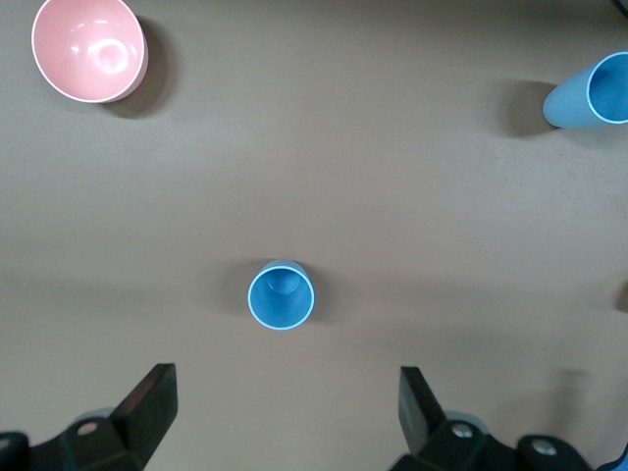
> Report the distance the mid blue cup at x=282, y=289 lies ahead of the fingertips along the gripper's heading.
0.381 m
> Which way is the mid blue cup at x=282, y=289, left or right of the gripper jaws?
left
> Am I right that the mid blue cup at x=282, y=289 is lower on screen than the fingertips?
no
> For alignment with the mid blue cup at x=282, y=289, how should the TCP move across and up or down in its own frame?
0.035 m left, then 0.061 m down
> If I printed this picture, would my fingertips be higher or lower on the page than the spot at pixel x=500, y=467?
higher
